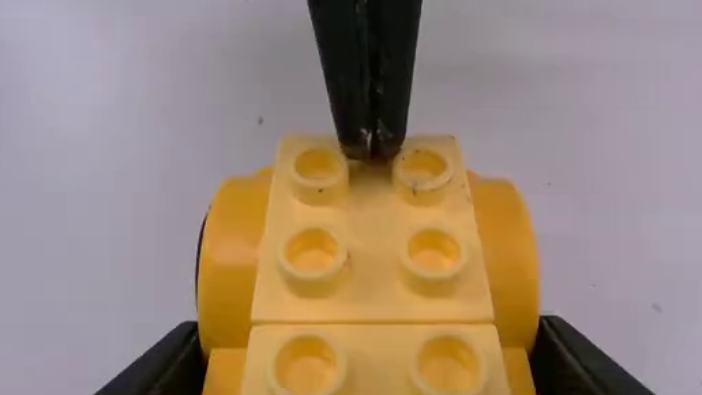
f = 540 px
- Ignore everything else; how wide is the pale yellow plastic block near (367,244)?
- 3.4 centimeters.
